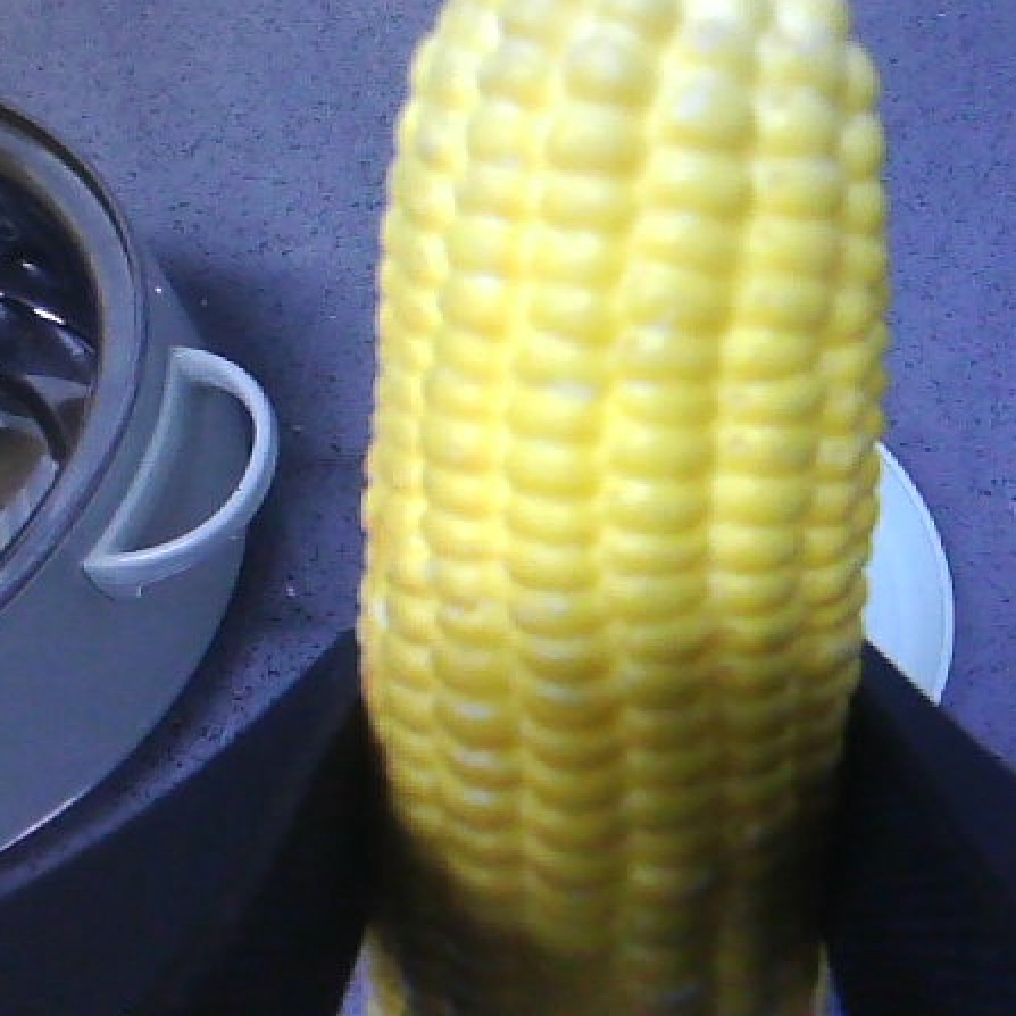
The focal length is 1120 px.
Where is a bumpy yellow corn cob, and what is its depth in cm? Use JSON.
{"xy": [621, 510], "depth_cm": 8.4}
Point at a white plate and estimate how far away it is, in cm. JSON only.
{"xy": [910, 578], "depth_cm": 40.9}
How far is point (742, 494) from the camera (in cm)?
8.6
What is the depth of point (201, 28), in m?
0.59
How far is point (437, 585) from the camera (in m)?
0.09
